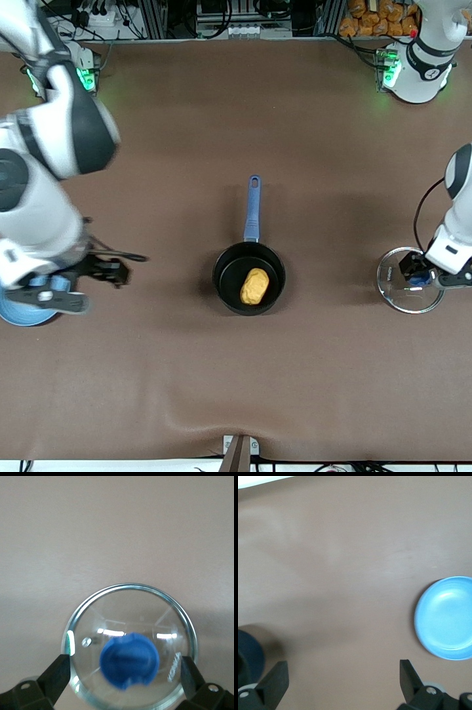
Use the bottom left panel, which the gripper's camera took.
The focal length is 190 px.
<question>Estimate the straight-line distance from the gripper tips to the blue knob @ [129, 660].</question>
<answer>28 mm.</answer>
